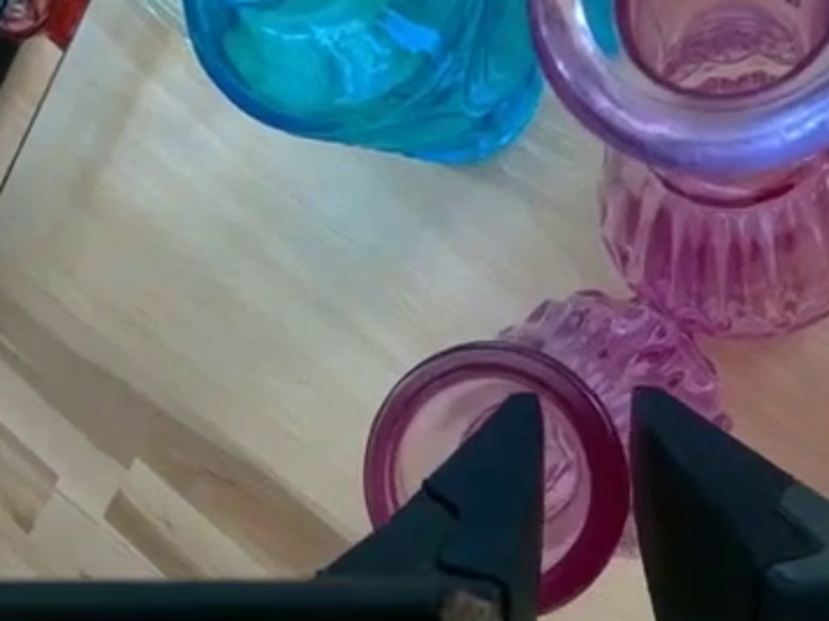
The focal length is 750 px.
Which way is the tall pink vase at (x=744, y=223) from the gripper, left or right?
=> From what I can see, right.
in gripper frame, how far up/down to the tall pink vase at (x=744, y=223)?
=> Go 2.0 cm up.
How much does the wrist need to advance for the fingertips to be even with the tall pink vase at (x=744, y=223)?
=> It's 3.3 cm.
